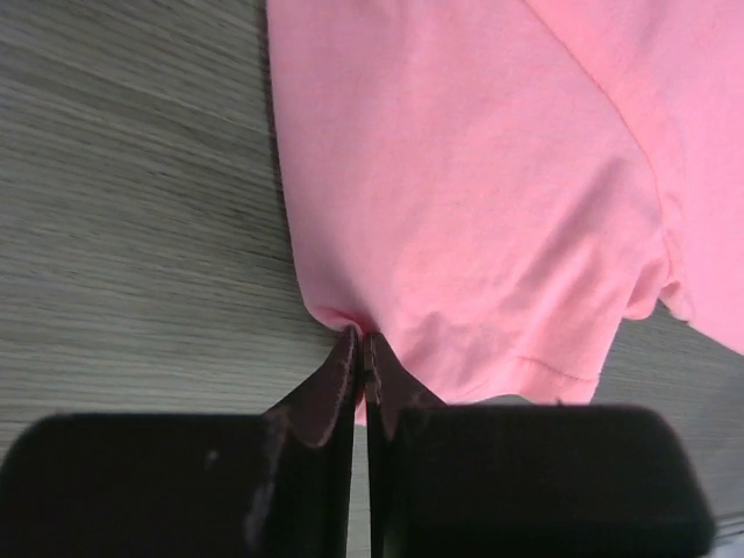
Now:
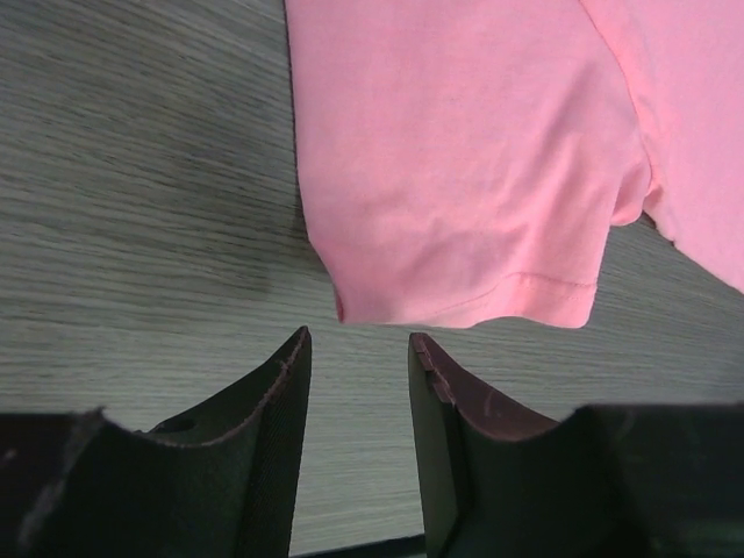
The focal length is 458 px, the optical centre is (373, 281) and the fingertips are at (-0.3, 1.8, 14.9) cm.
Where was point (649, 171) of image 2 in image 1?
[667, 267]
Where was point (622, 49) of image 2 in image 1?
[654, 147]
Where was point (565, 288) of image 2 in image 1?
[565, 380]
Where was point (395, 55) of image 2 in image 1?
[398, 164]
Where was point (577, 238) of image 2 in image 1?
[583, 335]
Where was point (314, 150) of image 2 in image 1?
[310, 255]
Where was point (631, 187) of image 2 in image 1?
[647, 284]
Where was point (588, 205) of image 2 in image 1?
[599, 305]
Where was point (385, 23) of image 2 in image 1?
[387, 134]
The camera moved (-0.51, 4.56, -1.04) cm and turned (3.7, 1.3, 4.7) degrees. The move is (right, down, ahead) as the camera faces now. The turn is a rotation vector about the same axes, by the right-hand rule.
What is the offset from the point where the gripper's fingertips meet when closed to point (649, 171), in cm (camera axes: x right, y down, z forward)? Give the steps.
Match in image 1: (667, 267)
Lens distortion: small
Without the rotation = (667, 267) rotated by (-3.7, -1.3, -4.7) degrees = (651, 273)
Parallax in y = 273 − 171 = 102 px
Pixels from centre = 273 − 281 = -8 px
Depth = (focal length × move down − pixels from centre × move ahead) ÷ parallax = (458 × 4.56 − (-8) × (-1.04)) ÷ 102 = (2088.48 − 8.32) ÷ 102 = 2080.16 ÷ 102 = 20.4 cm
Right of the camera ≈ 12.5 cm
Down from the camera ≈ -5.0 cm
Offset = (right, down, depth) − fingertips = (12.5, -5.0, 20.4) − (-0.3, 1.8, 14.9) = (12.8, -6.8, 5.5) cm
Is that point where the fingertips would close? no
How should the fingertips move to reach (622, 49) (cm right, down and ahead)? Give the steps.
Match in image 1: (654, 147)
Lens distortion: small
Without the rotation = (654, 147) rotated by (-3.7, -1.3, -4.7) degrees = (625, 159)
Parallax in y = 159 − 49 = 110 px
Pixels from centre = 159 − 281 = -122 px
Depth = (focal length × move down − pixels from centre × move ahead) ÷ parallax = (458 × 4.56 − (-122) × (-1.04)) ÷ 110 = (2088.48 − 126.88) ÷ 110 = 1961.6 ÷ 110 = 17.8 cm
Right of the camera ≈ 9.8 cm
Down from the camera ≈ -9.2 cm
Offset = (right, down, depth) − fingertips = (9.8, -9.2, 17.8) − (-0.3, 1.8, 14.9) = (10.1, -11.0, 2.9) cm
Is that point where the fingertips would close? no
